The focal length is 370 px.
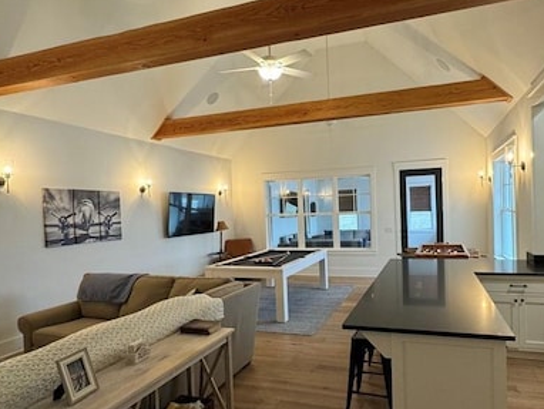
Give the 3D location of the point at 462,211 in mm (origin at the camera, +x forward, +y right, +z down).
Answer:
(7056, 3874, 148)

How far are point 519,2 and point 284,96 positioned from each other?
5.91 meters

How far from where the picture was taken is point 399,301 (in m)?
2.35

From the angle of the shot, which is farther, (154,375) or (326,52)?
(326,52)

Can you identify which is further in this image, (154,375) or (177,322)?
(177,322)

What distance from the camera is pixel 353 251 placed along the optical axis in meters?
7.89

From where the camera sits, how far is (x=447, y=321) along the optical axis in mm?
1901

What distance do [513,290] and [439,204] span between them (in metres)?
4.34

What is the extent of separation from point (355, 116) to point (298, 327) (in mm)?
3236

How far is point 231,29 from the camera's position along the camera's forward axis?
122 inches

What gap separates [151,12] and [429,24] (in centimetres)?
319

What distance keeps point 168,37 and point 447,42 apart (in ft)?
9.57

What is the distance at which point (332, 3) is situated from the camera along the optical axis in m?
2.69

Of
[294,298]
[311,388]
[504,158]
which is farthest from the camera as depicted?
[294,298]

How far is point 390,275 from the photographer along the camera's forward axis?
319 cm

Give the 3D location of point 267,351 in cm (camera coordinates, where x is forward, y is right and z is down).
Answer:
(392, -3, 158)

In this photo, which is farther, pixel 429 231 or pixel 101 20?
pixel 429 231

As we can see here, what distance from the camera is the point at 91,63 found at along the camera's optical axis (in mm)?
3658

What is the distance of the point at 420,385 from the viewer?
1883mm

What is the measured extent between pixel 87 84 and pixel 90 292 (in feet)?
8.96

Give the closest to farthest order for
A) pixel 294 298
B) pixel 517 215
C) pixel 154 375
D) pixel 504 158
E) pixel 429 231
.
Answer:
pixel 154 375, pixel 517 215, pixel 504 158, pixel 294 298, pixel 429 231

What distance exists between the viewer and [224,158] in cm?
880

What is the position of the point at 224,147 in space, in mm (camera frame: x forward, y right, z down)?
(8539, -1010, -1269)
